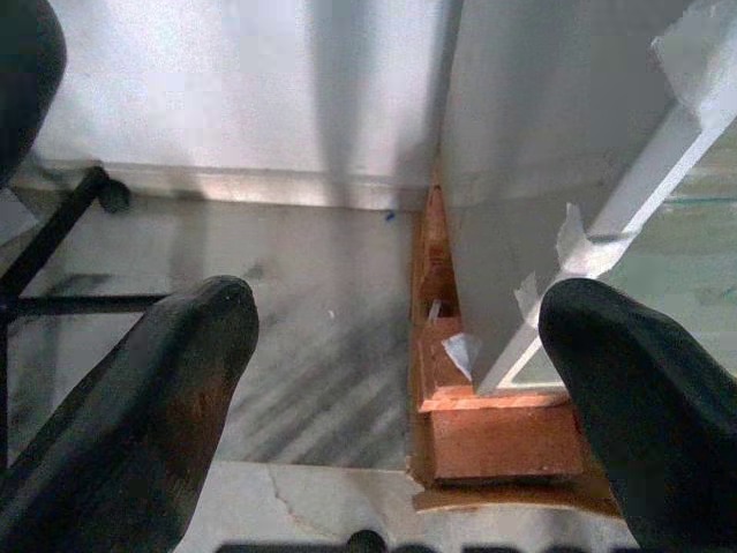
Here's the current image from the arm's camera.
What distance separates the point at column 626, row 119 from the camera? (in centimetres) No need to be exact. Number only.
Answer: 21
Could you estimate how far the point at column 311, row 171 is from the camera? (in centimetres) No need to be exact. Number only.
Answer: 87
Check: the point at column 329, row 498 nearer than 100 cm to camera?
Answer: Yep
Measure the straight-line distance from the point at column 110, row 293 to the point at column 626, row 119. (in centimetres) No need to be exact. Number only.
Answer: 88
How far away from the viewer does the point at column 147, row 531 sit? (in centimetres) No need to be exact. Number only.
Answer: 6
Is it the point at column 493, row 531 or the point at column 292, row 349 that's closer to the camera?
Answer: point at column 493, row 531
